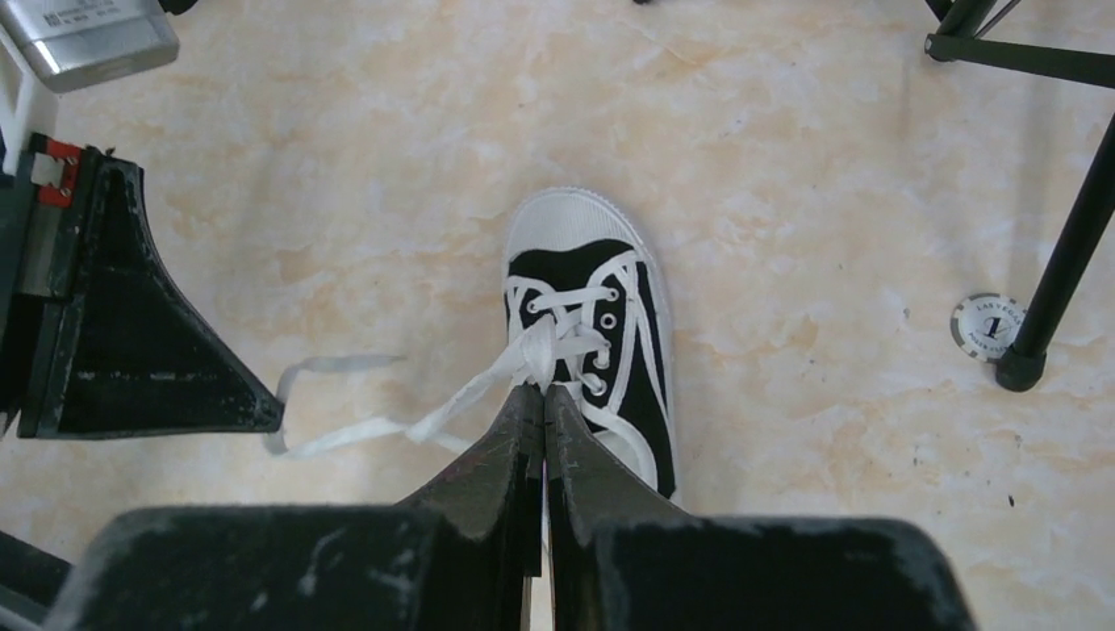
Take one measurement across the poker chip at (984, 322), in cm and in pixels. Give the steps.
Physical span ≈ 3.8 cm
Edges: (971, 355), (996, 294)
Span in the image = √((996 - 971)² + (355 - 294)²) = 66 px
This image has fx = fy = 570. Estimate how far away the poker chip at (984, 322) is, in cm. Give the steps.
Distance = focal length × physical span / span in the image = 570 × 3.8 / 66 = 32.8 cm
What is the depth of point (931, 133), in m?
0.348
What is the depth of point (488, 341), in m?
0.370
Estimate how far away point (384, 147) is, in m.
0.427
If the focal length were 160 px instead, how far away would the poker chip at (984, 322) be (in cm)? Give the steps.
Distance = focal length × physical span / span in the image = 160 × 3.8 / 66 = 9.2 cm
